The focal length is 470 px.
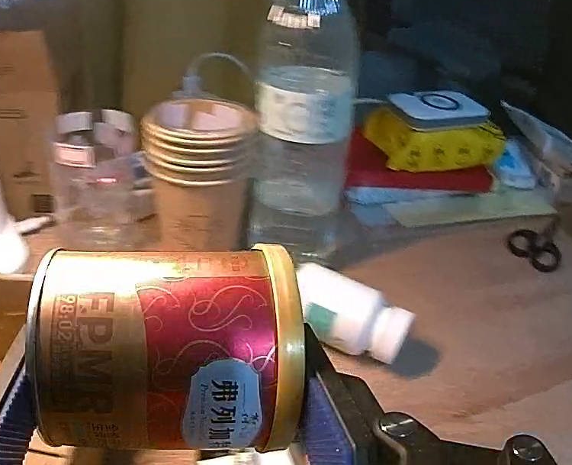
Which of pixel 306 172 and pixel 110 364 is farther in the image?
pixel 306 172

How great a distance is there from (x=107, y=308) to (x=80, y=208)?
21.9cm

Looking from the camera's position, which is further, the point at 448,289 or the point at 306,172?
the point at 448,289

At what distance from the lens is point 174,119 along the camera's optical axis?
292 mm

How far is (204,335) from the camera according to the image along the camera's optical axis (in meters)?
0.096

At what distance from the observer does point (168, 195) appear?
29.5 cm

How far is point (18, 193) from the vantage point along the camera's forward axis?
1.111 ft

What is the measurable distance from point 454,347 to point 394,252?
0.107 m

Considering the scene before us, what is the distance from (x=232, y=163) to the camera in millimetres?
286

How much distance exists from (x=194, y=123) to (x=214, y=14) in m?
0.171

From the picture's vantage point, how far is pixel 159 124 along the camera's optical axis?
27.8 cm

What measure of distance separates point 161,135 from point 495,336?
26.9cm

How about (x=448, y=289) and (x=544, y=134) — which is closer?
(x=448, y=289)

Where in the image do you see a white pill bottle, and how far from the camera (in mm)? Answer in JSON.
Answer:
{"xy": [351, 318], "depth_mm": 269}

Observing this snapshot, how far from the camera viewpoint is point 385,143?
1.442 feet

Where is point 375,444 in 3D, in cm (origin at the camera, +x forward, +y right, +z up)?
(8.0, 1.8, -3.9)

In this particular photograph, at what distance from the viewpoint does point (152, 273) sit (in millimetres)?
103

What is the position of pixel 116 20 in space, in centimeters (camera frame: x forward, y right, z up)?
(39.5, -15.4, 20.3)
